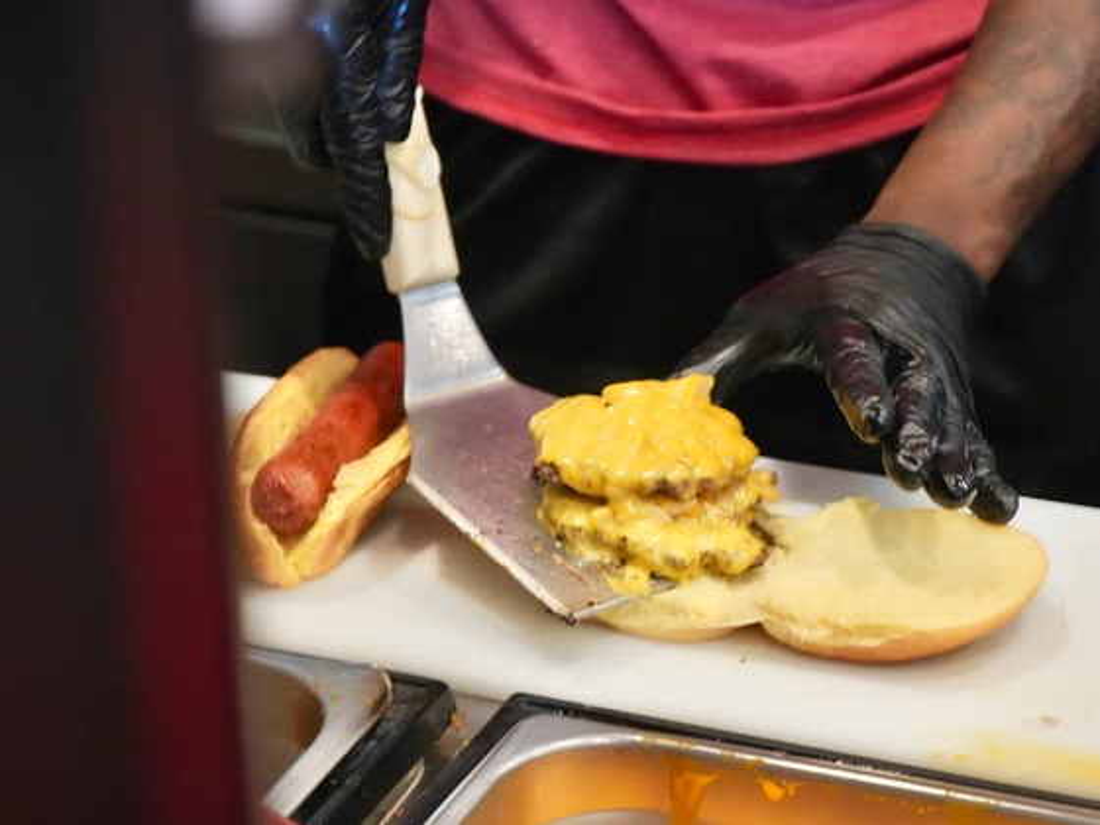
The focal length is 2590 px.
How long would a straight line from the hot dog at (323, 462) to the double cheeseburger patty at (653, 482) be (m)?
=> 0.17 meters
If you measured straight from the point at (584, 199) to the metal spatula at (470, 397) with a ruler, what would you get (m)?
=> 0.26 meters
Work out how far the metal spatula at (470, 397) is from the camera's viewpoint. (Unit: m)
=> 1.26 meters
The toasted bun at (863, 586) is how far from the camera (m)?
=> 1.16 meters
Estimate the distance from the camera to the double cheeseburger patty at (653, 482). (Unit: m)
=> 1.14 meters
